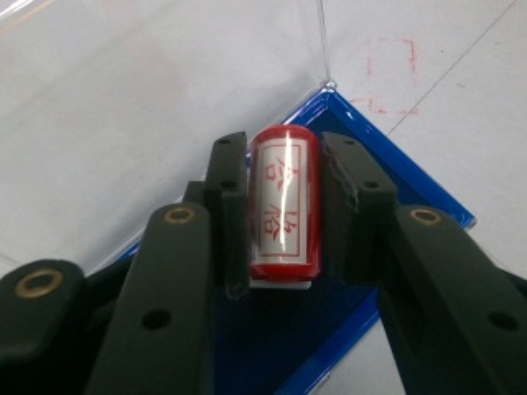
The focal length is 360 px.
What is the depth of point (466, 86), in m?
0.175
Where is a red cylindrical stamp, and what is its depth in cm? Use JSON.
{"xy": [284, 185], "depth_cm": 10.3}
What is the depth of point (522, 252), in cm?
15.3
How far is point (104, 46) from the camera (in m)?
0.181
